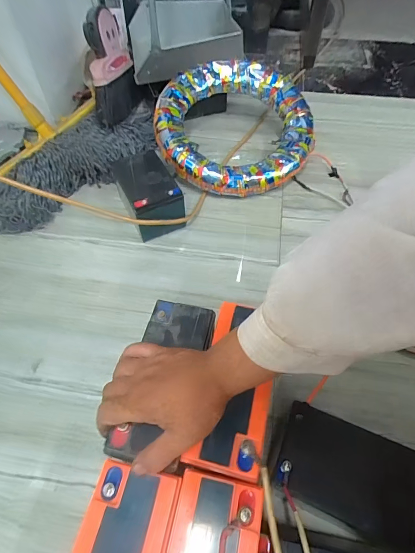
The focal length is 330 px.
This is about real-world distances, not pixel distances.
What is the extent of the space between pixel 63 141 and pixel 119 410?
67.6cm

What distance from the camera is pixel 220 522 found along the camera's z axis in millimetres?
302

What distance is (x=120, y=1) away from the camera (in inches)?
41.16

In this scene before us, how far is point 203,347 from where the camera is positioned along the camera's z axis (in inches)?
15.64

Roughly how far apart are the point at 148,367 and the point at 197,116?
0.817 metres

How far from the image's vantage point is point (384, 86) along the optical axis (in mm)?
1068

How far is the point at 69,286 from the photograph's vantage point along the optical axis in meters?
0.654

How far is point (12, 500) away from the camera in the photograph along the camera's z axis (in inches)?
17.96

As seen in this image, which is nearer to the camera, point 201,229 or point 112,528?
point 112,528

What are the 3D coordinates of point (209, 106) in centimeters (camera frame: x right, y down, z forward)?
(0.6, -47.5, 93.2)

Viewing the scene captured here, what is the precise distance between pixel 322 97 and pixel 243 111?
26.1 cm

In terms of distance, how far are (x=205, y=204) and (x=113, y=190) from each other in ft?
0.744

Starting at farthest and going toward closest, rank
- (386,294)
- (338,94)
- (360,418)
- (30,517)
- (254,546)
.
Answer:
(338,94) > (360,418) > (30,517) > (254,546) > (386,294)

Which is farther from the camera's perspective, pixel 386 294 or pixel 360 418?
pixel 360 418

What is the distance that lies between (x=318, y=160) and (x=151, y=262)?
1.637 ft

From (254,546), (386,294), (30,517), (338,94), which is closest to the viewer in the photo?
(386,294)

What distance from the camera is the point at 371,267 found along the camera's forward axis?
0.215 m

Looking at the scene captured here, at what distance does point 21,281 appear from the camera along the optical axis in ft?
2.165

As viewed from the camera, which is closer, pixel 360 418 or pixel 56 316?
pixel 360 418

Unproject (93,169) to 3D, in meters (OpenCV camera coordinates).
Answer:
(-0.271, -0.253, 0.791)

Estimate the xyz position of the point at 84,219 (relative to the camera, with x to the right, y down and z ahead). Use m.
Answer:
(-0.273, -0.126, 0.743)

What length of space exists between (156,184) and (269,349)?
1.611 feet

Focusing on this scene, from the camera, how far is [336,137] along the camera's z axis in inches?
35.74
